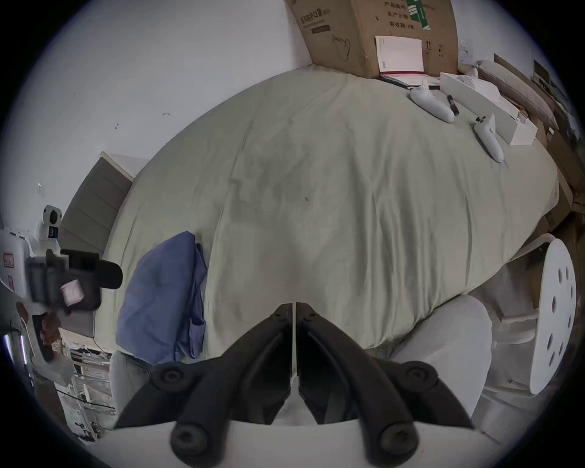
depth of the spot at (273, 275) (cm): 19
the spot at (190, 302) distance from viewpoint (cm): 20
the spot at (210, 94) camera depth (cm): 72
Euclidean distance the spot at (157, 183) to the spot at (274, 271) (cm): 61
the spot at (157, 183) z distance from camera (cm): 49
camera-to-spot at (426, 173) distance (cm): 18
distance from camera to the spot at (274, 271) (cm): 19
depth reading for the spot at (383, 179) (cm): 19
